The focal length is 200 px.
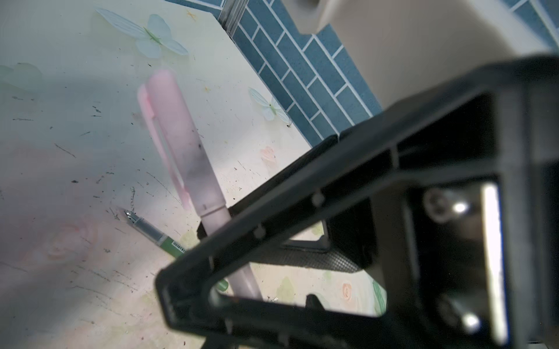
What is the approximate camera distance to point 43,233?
15.2cm

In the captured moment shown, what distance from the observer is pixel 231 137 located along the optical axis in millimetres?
323

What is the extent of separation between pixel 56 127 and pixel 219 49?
329 mm

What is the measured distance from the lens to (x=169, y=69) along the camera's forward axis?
303 mm

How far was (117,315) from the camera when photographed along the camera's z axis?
0.516ft

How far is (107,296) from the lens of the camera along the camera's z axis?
15.8 cm

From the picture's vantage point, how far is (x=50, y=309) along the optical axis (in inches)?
5.43

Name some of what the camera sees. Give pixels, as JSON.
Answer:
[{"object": "pink pen", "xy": [180, 151]}]

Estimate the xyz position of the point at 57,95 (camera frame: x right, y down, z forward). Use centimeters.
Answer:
(-21.5, -9.1, 19.7)

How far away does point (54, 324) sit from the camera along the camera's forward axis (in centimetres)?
13.6

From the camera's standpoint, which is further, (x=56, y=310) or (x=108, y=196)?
(x=108, y=196)

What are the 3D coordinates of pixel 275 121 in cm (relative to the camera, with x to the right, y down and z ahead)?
(0.7, -14.2, 42.7)

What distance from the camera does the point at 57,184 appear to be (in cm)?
16.9

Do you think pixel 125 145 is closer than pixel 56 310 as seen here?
No

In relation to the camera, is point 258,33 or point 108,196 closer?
point 108,196

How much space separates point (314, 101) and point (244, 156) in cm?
28.2

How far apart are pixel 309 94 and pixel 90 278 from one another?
1.669 ft

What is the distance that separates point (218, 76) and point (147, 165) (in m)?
0.23
